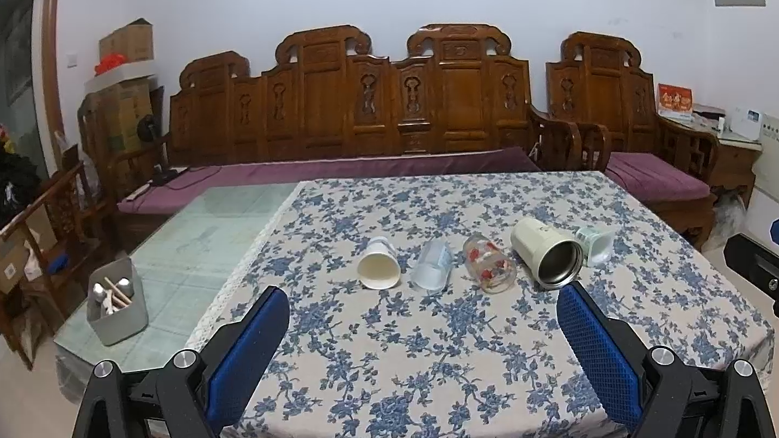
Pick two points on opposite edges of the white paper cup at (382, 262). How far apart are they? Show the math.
Physical size: about 6.6 cm
Edge pixels: (357, 268), (396, 259)
Size in pixels = sqrt((396 - 357)^2 + (268 - 259)^2) = 40 px
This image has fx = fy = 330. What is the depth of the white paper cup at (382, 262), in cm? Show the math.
Depth = focal length * physical size / size in pixels = 330 * 6.6 / 40 = 54.5 cm
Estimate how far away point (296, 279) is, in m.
0.564
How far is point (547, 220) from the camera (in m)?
0.743
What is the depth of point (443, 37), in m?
1.559
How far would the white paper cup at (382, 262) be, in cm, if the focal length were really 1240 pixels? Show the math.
Depth = focal length * physical size / size in pixels = 1240 * 6.6 / 40 = 204.6 cm
